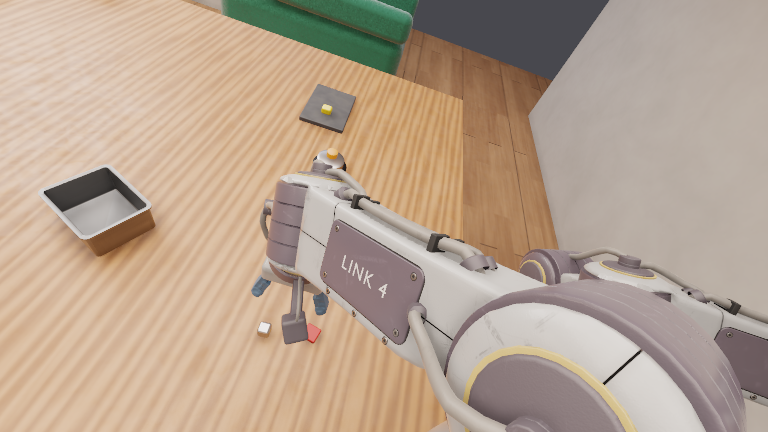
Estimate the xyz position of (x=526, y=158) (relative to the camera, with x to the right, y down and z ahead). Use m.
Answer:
(1.318, -0.532, 3.203)

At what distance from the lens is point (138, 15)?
1.349 metres

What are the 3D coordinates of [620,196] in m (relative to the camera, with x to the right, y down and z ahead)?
(1.452, -0.120, 2.125)

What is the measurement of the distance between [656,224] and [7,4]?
2.897 m

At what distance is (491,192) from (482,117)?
1.066 metres

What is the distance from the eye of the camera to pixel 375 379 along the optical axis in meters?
0.758

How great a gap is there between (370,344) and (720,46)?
7.601 ft

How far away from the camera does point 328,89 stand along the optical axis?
1363 mm

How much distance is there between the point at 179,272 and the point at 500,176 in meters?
2.616

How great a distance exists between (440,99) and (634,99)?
1539 millimetres

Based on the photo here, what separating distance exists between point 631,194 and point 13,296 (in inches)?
102.09

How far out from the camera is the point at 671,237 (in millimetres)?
1721

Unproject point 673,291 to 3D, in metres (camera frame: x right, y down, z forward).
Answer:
(0.222, 0.058, 0.266)

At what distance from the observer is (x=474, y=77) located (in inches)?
156.10

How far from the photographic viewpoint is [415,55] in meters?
3.895

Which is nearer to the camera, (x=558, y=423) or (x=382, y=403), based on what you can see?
(x=558, y=423)

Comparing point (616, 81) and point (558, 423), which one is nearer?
point (558, 423)

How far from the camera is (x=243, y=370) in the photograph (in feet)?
2.292

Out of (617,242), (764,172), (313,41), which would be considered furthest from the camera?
(313,41)

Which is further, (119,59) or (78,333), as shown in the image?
(119,59)

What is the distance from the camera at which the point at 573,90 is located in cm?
300.8

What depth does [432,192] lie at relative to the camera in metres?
1.185

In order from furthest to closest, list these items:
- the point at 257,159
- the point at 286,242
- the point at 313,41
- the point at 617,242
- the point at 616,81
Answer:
the point at 313,41, the point at 616,81, the point at 617,242, the point at 257,159, the point at 286,242
